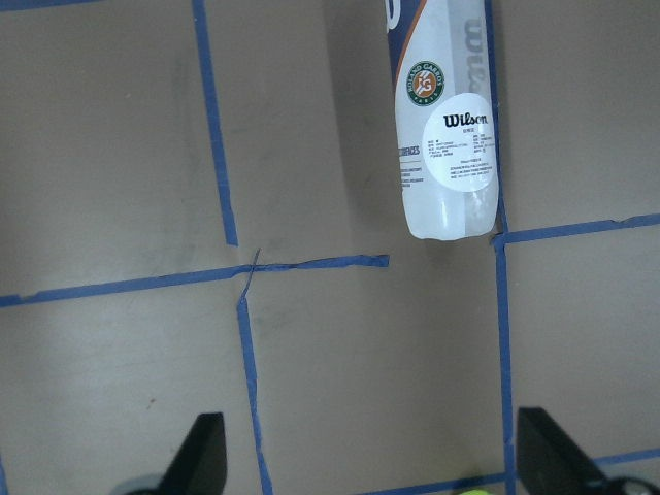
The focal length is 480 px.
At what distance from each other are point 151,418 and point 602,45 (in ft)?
1.715

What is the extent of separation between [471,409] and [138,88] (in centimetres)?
41.8

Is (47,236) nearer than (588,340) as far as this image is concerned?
Yes

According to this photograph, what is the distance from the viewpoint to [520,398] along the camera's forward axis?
1.523 ft

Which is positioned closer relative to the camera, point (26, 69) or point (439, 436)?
point (26, 69)

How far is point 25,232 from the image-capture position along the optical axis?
0.409 meters

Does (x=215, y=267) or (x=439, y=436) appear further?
(x=439, y=436)

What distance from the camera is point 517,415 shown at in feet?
1.532

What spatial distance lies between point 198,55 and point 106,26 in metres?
0.076

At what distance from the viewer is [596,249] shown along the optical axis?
17.44 inches

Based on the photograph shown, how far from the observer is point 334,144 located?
41.3 centimetres

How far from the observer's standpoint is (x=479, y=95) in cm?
34.7

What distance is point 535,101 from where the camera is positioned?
0.417 m

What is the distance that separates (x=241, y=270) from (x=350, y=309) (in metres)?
0.104

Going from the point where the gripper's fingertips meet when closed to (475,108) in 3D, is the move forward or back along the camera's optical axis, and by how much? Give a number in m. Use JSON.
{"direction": "forward", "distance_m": 0.186}

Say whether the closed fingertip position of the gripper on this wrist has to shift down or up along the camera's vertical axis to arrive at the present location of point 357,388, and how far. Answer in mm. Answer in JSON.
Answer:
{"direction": "down", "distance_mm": 73}

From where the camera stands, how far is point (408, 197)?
376 mm

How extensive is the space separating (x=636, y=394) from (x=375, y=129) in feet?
1.198

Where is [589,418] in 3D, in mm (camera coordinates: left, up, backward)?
(-255, -167, -472)

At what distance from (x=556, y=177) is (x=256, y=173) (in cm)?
26.7

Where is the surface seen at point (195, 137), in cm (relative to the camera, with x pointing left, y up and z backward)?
(11.5, 9.4, -40.5)

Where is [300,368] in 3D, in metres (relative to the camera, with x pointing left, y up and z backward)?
(0.029, -0.111, -0.445)

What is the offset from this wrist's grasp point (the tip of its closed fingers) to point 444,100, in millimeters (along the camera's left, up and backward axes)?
(-69, 165, -183)

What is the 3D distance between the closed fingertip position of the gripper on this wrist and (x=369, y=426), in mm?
320

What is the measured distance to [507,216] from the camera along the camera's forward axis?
17.07 inches
